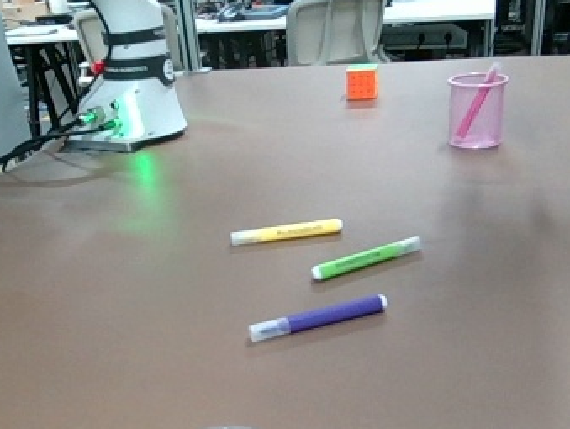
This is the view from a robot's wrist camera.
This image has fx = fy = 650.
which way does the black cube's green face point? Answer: The cube isn't black; it shows an orange front, and its green face points up.
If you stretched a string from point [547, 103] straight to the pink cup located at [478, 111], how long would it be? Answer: ~32.6cm.
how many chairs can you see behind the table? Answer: Two chairs are visible behind the table.
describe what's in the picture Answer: A brown tabletop holds a few loose markers, a puzzle cube, a see-through pink cup with a pink marker in it and the base of a white robot arm, with office chairs and desks behind.
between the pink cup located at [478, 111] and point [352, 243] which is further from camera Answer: The pink cup located at [478, 111].
